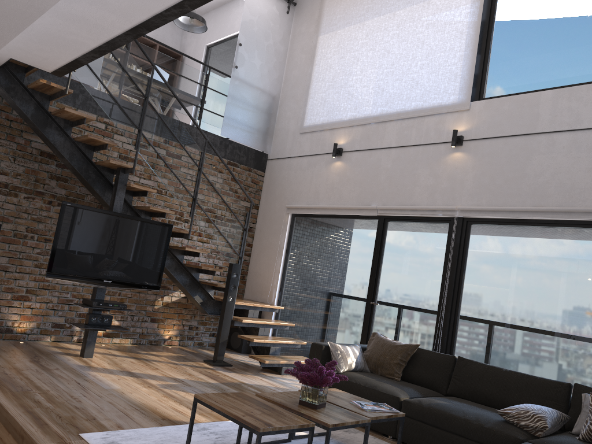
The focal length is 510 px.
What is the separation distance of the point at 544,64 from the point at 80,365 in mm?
5366

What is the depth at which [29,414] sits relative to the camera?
3.31m

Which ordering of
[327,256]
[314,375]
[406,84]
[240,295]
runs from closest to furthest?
[314,375] → [406,84] → [327,256] → [240,295]

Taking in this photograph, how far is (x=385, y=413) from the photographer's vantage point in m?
3.41

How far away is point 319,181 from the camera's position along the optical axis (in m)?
6.92

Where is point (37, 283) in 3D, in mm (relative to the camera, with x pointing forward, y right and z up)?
(5659, -2856, -593)

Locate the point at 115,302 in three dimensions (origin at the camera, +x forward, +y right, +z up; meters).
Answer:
(5.25, -1.85, -0.74)

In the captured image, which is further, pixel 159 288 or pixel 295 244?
pixel 295 244

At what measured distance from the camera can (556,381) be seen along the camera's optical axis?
398 cm

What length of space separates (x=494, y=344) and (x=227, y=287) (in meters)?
3.01

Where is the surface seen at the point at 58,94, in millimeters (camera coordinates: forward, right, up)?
(4989, -2315, 1317)

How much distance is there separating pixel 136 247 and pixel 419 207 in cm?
308

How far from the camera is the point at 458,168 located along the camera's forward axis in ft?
17.9

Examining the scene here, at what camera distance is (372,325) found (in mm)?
5968

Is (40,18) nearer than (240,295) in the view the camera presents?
Yes

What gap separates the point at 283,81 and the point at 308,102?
0.79 meters

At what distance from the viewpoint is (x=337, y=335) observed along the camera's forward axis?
6.30m

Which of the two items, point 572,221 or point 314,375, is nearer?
point 314,375

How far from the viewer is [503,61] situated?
5374 millimetres

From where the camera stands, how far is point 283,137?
7.65m

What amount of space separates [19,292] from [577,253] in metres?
5.59

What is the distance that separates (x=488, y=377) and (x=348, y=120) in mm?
3721

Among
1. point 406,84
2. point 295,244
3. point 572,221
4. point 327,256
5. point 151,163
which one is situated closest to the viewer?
point 572,221
